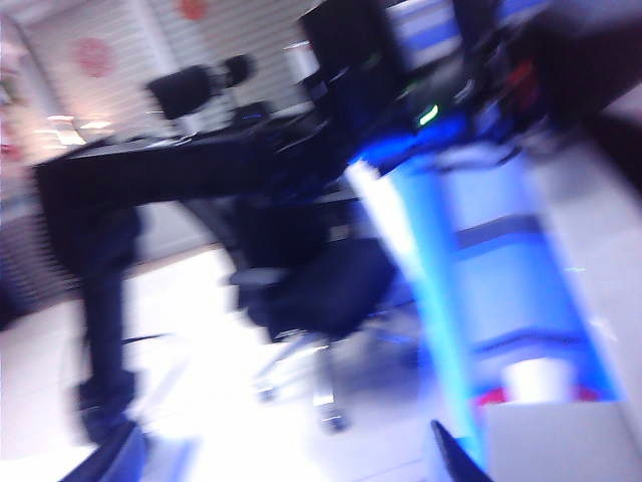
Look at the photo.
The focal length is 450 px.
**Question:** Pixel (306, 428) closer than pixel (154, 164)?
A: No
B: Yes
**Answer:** A

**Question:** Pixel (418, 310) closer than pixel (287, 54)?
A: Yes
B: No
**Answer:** A

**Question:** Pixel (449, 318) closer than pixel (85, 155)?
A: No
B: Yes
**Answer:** A

